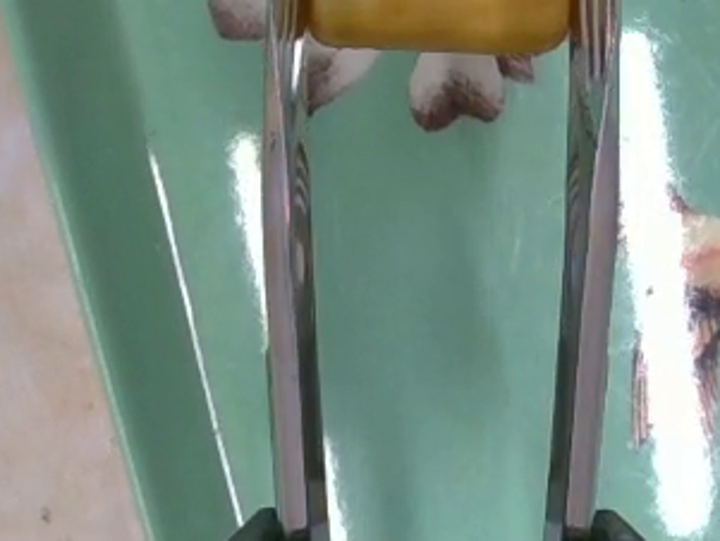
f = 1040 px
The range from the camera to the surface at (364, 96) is 174 mm.
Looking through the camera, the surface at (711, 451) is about 186 mm away.
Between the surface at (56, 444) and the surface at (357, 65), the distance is 87 mm.
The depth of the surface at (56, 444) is 193 mm.
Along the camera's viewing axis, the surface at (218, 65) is 174 mm out.
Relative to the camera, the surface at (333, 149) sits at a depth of 176 mm.
